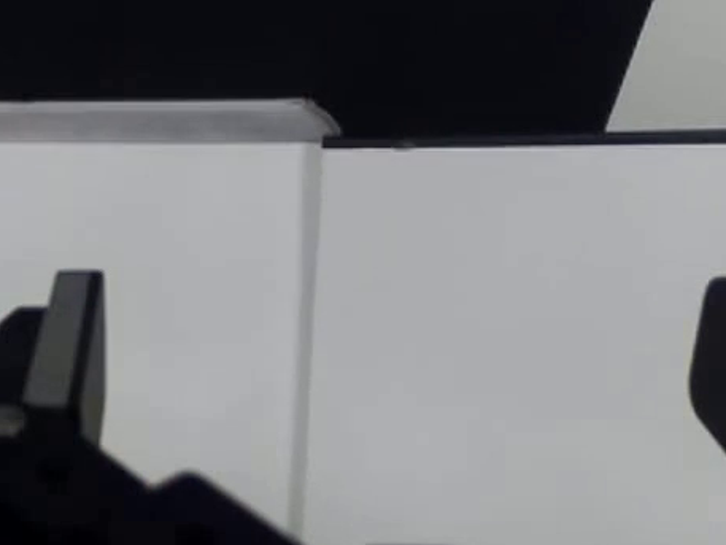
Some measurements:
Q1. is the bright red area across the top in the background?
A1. It's black, not red

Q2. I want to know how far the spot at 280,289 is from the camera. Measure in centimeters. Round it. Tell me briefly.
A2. Depth: 33 centimeters.

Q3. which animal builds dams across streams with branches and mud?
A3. Beavers build dams across streams with branches and mud.

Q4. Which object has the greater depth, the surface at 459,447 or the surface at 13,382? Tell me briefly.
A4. Farther: the surface at 459,447

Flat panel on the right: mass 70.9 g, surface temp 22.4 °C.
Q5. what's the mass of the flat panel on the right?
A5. The flat panel on the right has a mass of 70.9 g.

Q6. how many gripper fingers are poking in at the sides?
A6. Two

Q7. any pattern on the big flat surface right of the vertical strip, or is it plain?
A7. Plain, no pattern

